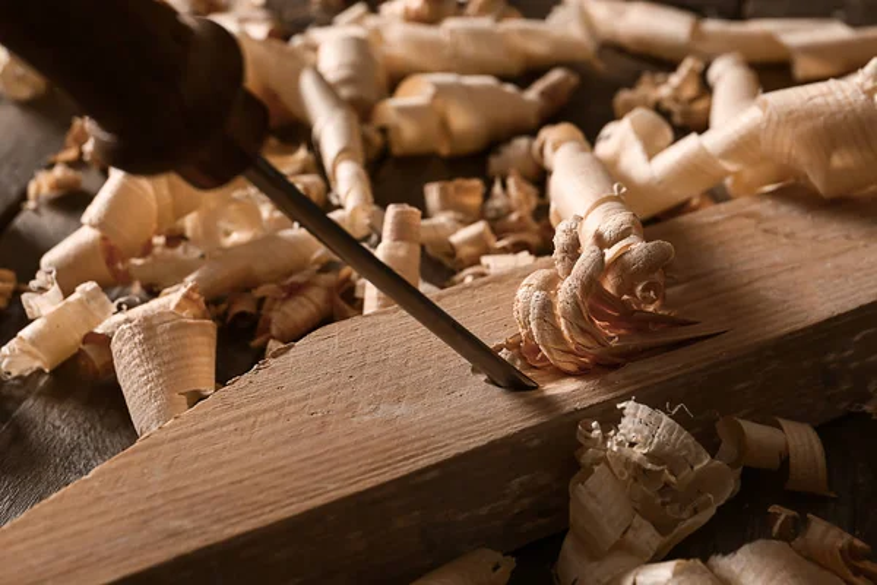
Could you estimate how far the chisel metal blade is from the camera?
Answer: 37.2 centimeters
